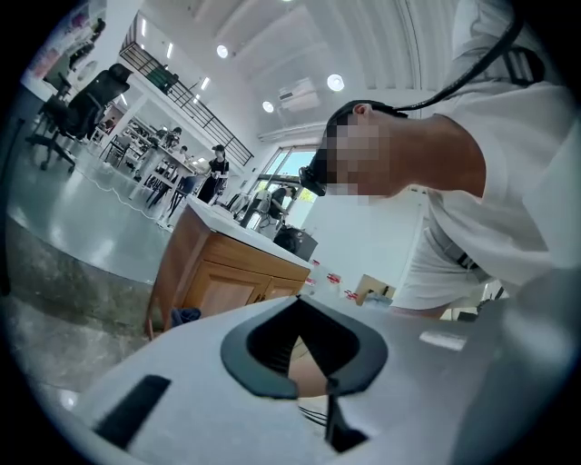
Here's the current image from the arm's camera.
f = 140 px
Need to know if the point at (x=344, y=253) is further from the camera than the cabinet at (x=227, y=272).
=> Yep
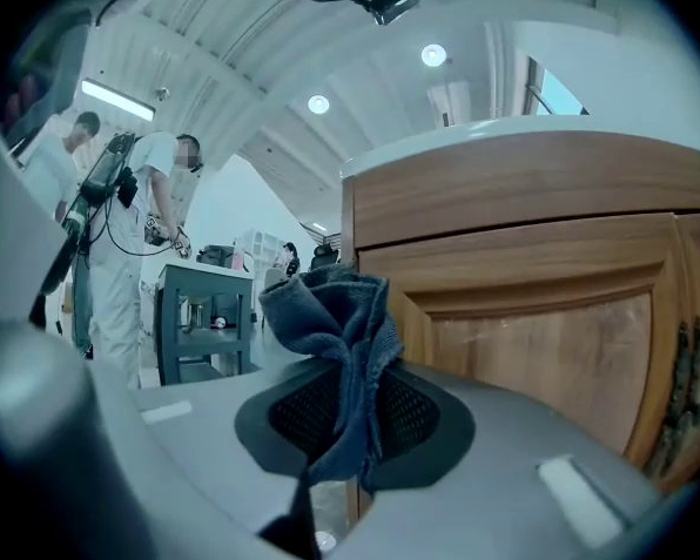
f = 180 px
Need to know if the point at (x=206, y=317) is further from the camera than the point at (x=221, y=250).
=> Nope
